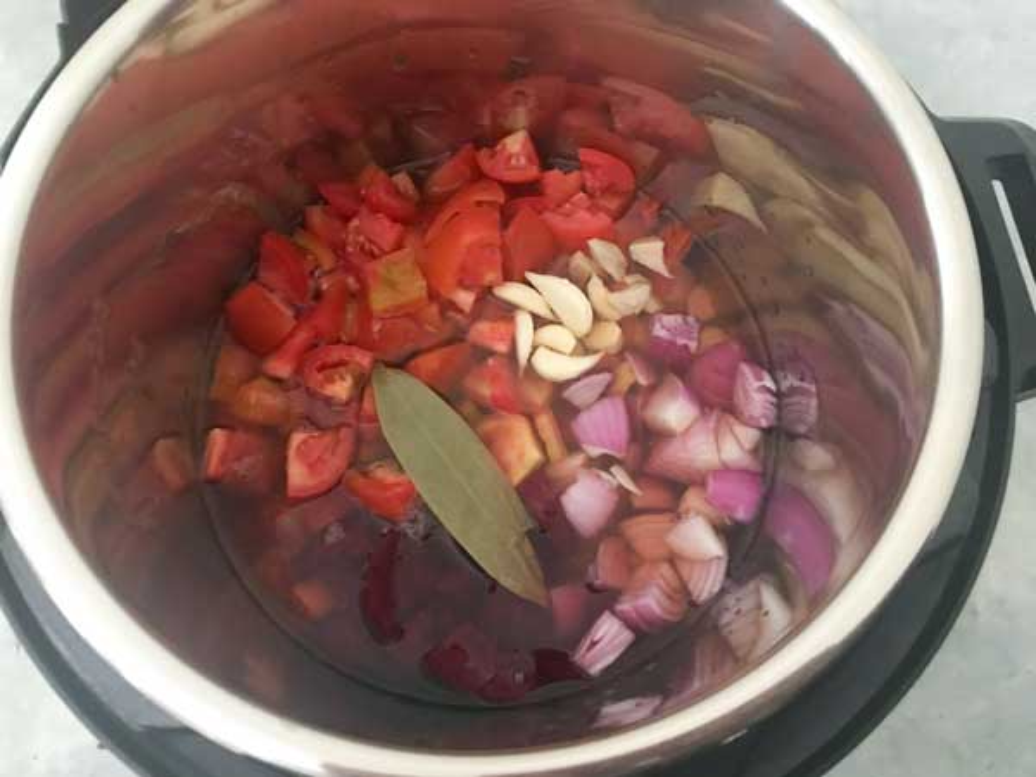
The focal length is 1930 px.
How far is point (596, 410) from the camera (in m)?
0.669
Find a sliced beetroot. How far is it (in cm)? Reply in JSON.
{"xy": [382, 591], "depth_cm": 64.9}
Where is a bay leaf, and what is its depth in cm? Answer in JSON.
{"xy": [460, 480], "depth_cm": 64.7}
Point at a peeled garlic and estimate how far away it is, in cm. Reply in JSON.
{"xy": [562, 365], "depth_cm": 67.4}
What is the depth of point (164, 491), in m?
0.642
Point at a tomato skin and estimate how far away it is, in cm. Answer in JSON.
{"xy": [463, 249], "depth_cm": 67.7}
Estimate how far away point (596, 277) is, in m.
0.687
